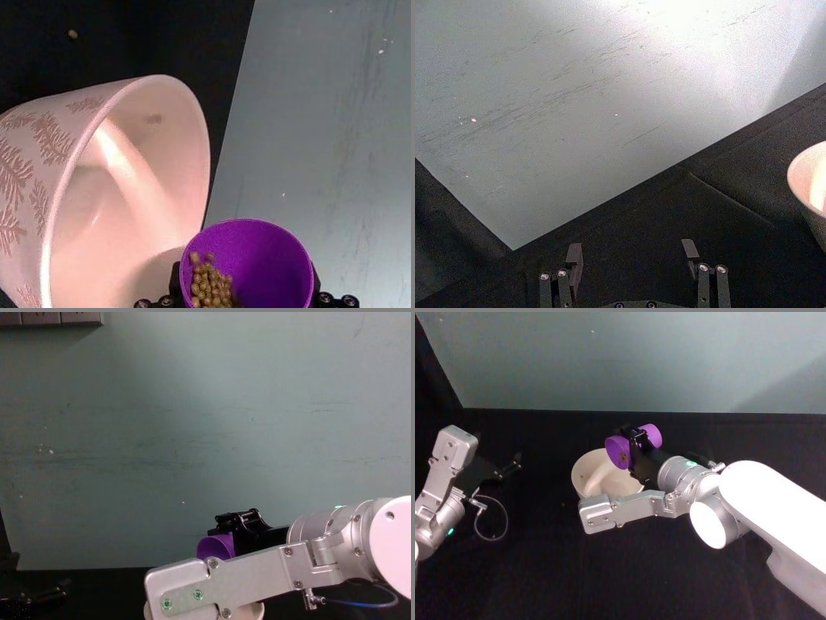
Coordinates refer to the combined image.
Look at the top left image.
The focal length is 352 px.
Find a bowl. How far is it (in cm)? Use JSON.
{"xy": [21, 171], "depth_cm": 12.8}
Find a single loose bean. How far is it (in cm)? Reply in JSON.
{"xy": [71, 34], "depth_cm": 20.5}
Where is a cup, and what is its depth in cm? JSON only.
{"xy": [267, 274], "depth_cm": 15.9}
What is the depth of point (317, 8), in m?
0.78
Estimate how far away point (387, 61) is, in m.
0.71
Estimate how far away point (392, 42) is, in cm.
71.4
